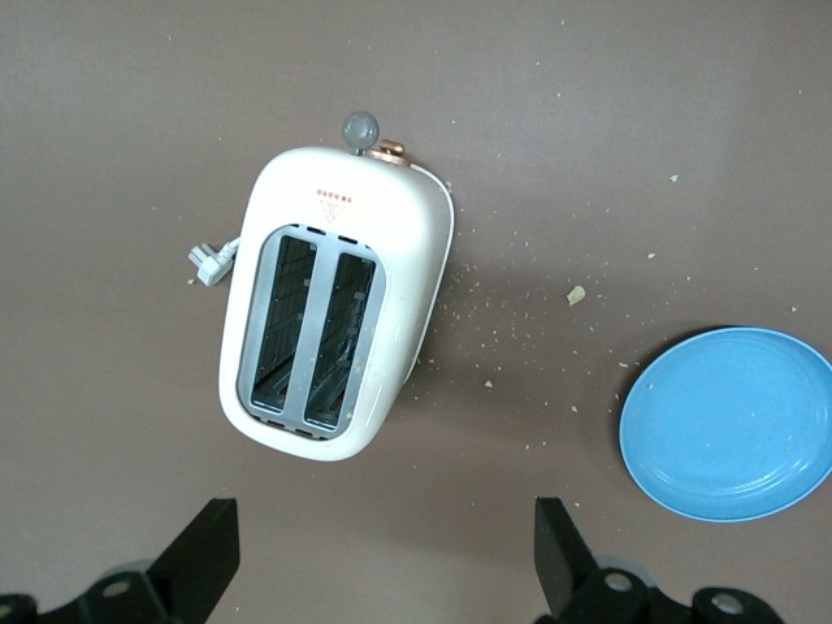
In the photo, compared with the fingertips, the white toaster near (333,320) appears higher.
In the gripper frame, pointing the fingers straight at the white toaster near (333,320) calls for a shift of 5.2 centimetres left and 4.3 centimetres up.
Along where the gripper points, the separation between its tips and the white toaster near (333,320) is 20.1 centimetres.
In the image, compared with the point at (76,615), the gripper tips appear higher.
